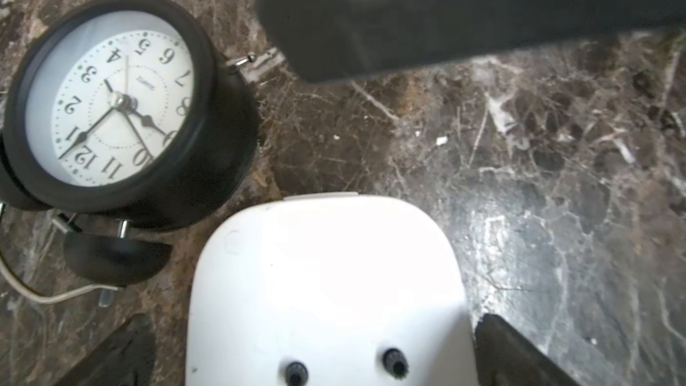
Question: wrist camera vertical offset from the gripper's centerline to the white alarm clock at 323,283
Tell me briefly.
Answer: Move 7 mm up.

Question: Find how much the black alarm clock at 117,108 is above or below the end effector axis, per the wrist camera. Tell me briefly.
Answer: Offset is 43 mm up.

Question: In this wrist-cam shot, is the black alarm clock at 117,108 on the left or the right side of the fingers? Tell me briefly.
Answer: From what I can see, left.

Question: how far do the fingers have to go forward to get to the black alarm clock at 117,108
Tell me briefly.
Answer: Around 56 mm forward.

